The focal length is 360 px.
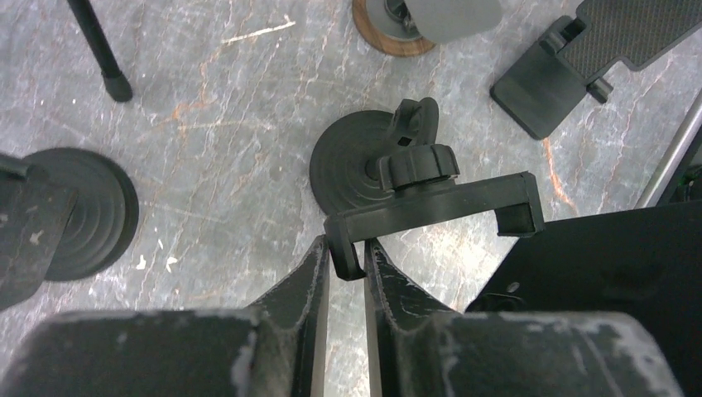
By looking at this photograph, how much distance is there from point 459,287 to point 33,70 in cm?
42.3

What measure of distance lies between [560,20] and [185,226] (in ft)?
1.32

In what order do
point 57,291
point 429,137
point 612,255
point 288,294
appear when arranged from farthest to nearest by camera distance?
point 57,291 → point 429,137 → point 612,255 → point 288,294

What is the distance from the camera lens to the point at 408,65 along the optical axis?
1.109 ft

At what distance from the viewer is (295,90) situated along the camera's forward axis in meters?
0.33

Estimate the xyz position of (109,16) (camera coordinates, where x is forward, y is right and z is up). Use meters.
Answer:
(0.320, -0.223, 0.165)

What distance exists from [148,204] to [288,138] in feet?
0.44

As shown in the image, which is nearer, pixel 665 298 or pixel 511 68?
pixel 665 298

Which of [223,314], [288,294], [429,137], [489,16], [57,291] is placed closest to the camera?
[223,314]

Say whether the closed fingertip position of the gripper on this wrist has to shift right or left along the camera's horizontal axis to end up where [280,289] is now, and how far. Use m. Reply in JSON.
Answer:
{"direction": "left", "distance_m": 0.017}

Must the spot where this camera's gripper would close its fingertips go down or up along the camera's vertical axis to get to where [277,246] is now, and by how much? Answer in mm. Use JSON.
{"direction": "down", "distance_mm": 23}

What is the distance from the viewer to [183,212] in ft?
1.02

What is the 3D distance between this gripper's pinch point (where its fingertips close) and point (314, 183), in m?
0.17

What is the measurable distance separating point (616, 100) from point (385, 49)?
23.5 cm

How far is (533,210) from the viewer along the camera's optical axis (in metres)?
0.12

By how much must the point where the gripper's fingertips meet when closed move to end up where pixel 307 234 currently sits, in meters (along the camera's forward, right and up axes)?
(0.169, -0.042, -0.012)

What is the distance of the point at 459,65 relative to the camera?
1.121ft

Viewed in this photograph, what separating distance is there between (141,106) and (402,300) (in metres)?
0.33

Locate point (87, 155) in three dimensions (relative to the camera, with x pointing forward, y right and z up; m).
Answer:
(0.298, -0.227, 0.038)

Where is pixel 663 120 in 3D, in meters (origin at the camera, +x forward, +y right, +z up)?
(0.353, 0.306, 0.079)

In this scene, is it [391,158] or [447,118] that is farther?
[447,118]

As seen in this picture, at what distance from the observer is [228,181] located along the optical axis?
0.32m

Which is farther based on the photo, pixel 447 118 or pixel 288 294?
pixel 447 118

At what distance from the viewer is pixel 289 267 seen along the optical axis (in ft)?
1.03

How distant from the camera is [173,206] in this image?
0.31 metres

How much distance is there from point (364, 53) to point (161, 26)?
187 mm

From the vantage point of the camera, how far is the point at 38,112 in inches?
12.16
